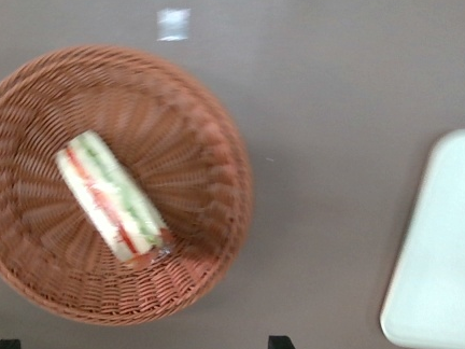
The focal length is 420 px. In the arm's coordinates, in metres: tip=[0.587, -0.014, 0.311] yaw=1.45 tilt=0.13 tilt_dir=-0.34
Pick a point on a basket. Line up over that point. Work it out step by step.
Basket: at (159, 120)
Spot straight below the gripper: (168, 157)
Gap right in the image ≈ -0.008 m
Gap up in the image ≈ 0.039 m
Image right, in the arm's axes = (cos(yaw), sin(yaw)) = (cos(1.45), sin(1.45)) = (0.121, 0.993)
Image up, in the arm's axes = (-sin(yaw), cos(yaw)) = (-0.993, 0.121)
Move = gap right × image right + gap up × image up = -0.008 × (0.121, 0.993) + 0.039 × (-0.993, 0.121) = (-0.040, -0.003) m
New position = tip + move = (0.587, -0.014) + (-0.040, -0.003) = (0.547, -0.017) m
Distance to move = √((-0.040)² + (-0.003)²) = 0.040 m
Lined up to begin with (within 0.02 m)? 0.040 ≥ 0.02, so no
